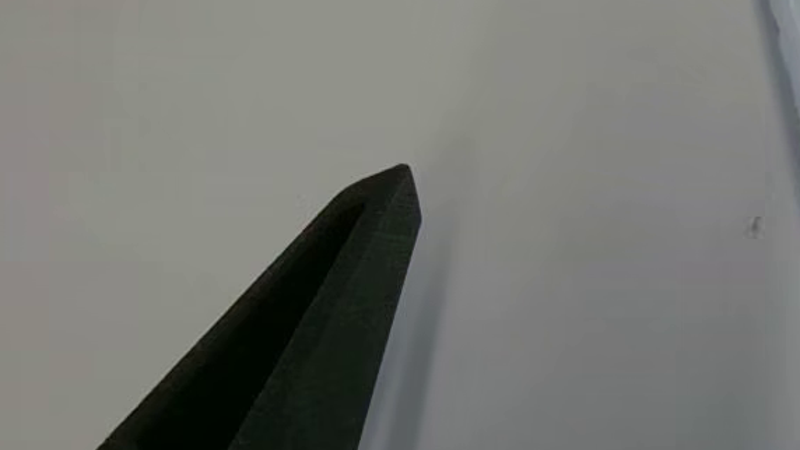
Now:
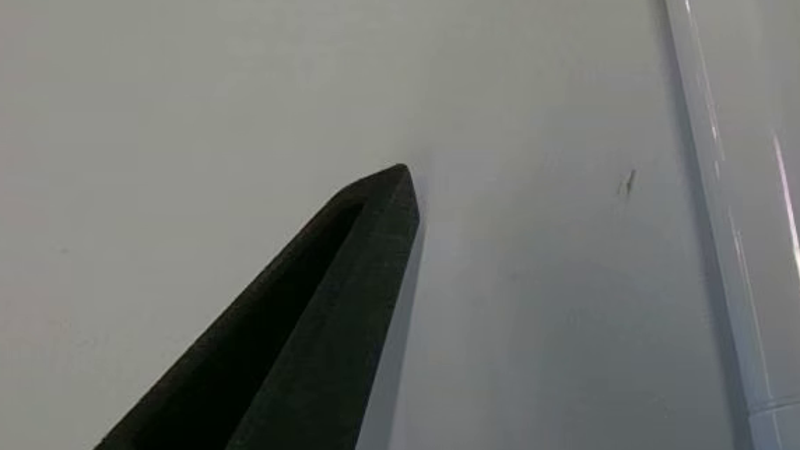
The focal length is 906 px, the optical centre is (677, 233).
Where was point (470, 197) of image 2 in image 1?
[612, 234]
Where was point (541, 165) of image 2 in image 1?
[672, 208]
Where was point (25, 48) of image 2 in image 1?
[235, 100]
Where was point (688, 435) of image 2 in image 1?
out of view
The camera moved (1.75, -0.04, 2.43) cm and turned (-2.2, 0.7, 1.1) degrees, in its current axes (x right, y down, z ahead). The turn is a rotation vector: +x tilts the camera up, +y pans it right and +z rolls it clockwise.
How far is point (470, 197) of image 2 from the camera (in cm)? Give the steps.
Match in image 1: (612, 234)
Lens distortion: small
Without the rotation = (612, 234) rotated by (2.2, -0.7, -1.1) degrees = (601, 201)
Parallax in x = 601 - 470 = 131 px
Pixels from centre = 601 - 677 = -76 px
Depth = (focal length * move right - pixels from centre * move ahead) / parallax = (906 * 1.75 - (-76) * 2.43) / 131 = (1585.5 - (-184.68)) / 131 = 1770.18 / 131 = 13.5 cm
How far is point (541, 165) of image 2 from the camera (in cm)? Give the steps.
Match in image 1: (672, 208)
Lens distortion: small
Without the rotation = (672, 208) rotated by (2.2, -0.7, -1.1) degrees = (660, 173)
Parallax in x = 660 - 541 = 119 px
Pixels from centre = 660 - 677 = -17 px
Depth = (focal length * move right - pixels from centre * move ahead) / parallax = (906 * 1.75 - (-17) * 2.43) / 119 = (1585.5 - (-41.31)) / 119 = 1626.81 / 119 = 13.7 cm
